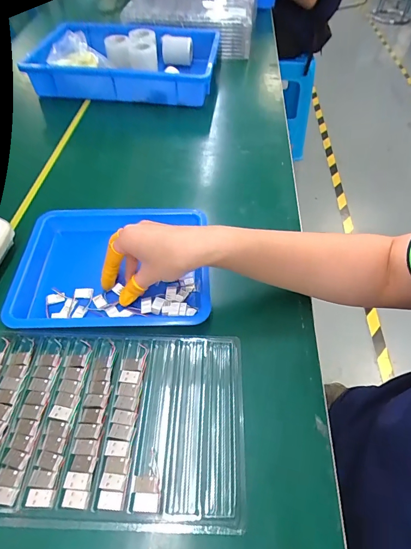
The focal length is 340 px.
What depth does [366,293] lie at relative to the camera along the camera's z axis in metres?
0.356

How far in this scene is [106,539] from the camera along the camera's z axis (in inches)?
10.23

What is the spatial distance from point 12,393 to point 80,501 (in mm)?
118

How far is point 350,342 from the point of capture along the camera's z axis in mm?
1133

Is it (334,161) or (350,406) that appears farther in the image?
(334,161)

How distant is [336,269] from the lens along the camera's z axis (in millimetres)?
342

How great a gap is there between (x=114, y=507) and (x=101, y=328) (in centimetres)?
15.4

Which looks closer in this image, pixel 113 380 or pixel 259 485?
pixel 259 485

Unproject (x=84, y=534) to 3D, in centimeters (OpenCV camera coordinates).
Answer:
(-9.4, 20.0, 26.1)

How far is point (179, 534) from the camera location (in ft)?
0.856

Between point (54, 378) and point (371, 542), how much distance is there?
0.973 ft

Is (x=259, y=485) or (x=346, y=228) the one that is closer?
(x=259, y=485)

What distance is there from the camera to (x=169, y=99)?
658mm

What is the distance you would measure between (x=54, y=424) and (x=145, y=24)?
2.739ft

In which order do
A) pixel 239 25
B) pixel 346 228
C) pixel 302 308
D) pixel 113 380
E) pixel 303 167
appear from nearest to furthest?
1. pixel 113 380
2. pixel 302 308
3. pixel 239 25
4. pixel 346 228
5. pixel 303 167

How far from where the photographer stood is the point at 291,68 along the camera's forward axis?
1.551 meters

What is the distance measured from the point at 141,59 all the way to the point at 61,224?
48.1cm

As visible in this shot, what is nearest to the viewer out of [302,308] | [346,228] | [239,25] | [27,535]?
[27,535]

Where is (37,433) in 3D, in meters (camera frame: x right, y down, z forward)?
(-0.147, 0.139, 0.297)

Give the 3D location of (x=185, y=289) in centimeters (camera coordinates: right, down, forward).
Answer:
(-2.4, 1.7, 39.3)

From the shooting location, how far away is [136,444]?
293 mm

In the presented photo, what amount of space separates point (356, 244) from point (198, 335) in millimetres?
189

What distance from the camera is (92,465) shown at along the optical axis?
28.1cm
